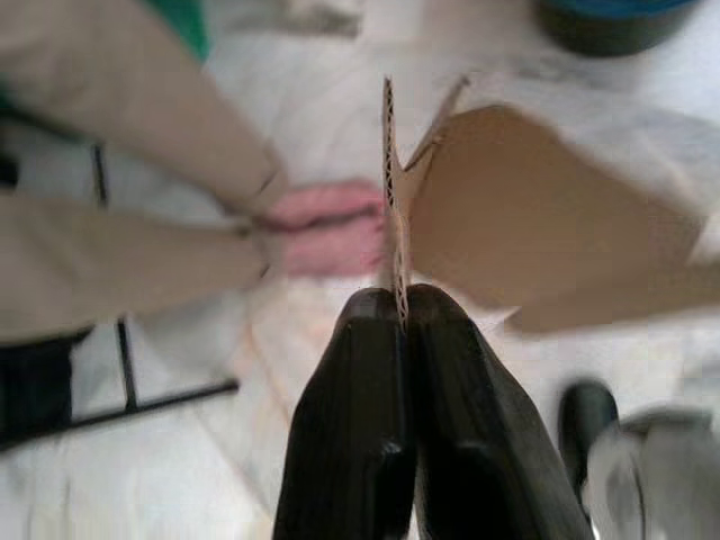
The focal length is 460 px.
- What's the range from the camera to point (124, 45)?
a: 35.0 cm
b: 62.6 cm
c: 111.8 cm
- a
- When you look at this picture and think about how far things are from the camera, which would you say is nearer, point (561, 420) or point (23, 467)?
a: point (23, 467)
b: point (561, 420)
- b
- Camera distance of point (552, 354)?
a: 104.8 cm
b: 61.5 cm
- b
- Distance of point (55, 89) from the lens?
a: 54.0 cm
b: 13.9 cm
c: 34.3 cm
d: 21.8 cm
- c
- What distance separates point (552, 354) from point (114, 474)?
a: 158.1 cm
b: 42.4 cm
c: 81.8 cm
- c
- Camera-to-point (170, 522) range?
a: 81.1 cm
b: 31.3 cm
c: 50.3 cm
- a
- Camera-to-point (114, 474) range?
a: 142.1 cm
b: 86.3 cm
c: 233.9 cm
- b
